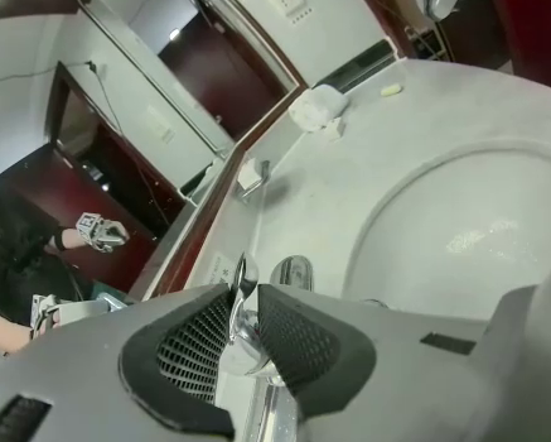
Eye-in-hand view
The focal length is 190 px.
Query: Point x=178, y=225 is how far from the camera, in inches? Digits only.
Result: 33.1
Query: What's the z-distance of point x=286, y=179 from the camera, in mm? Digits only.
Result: 476
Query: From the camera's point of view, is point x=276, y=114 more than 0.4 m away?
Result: yes
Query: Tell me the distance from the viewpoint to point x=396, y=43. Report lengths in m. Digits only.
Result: 0.440
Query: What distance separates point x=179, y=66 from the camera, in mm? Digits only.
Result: 1209
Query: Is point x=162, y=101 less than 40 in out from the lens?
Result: yes
